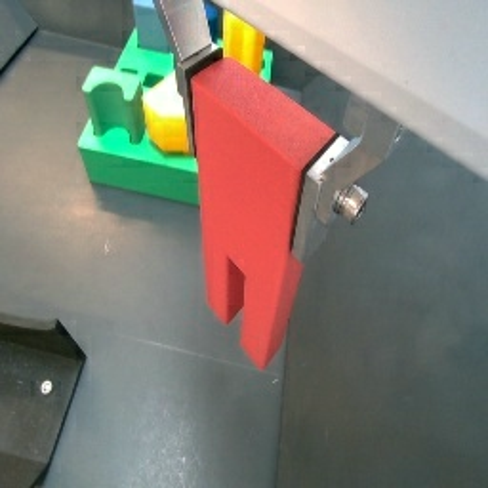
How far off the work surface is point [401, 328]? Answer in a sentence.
It's 97 millimetres up.
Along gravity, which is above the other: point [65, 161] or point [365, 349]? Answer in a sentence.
Point [365, 349] is higher.
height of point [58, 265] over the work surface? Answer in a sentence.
It's 0 millimetres up.
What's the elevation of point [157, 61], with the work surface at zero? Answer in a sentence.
Its height is 49 millimetres.
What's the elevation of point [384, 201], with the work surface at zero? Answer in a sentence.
It's 94 millimetres up.
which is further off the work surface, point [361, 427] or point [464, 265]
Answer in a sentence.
Point [464, 265] is higher.
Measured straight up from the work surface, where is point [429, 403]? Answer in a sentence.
It's 107 millimetres up.
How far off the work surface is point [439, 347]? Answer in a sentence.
Its height is 116 millimetres.
